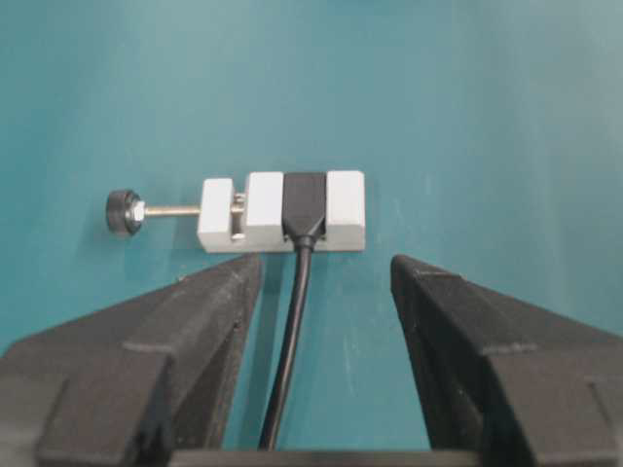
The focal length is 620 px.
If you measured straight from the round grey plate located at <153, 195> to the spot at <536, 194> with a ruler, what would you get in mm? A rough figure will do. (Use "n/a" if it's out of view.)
n/a
